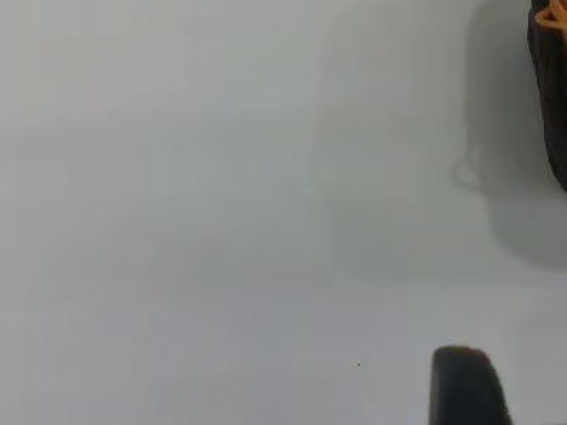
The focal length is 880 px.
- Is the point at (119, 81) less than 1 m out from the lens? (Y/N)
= Y.
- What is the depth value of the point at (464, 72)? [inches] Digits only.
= 22.2
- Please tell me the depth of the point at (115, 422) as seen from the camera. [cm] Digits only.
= 46.6
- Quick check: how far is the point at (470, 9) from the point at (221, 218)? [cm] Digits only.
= 22.4
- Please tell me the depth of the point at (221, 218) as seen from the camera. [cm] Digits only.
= 51.8
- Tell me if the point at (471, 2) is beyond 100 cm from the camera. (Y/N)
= N.
